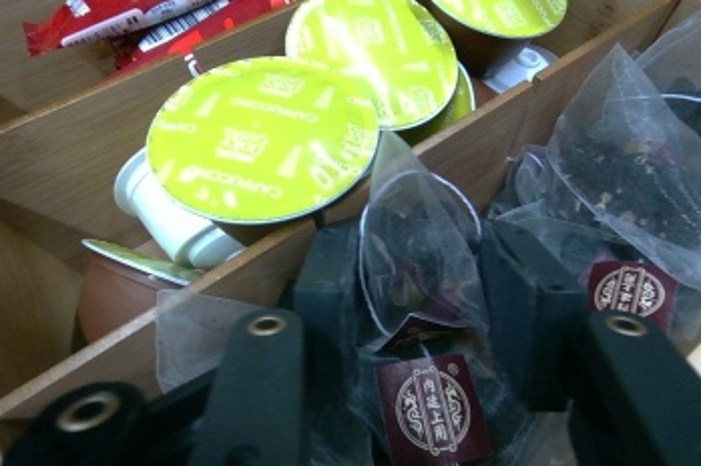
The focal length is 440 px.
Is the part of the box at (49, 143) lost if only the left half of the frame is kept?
No
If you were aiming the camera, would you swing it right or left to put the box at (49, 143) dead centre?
Left
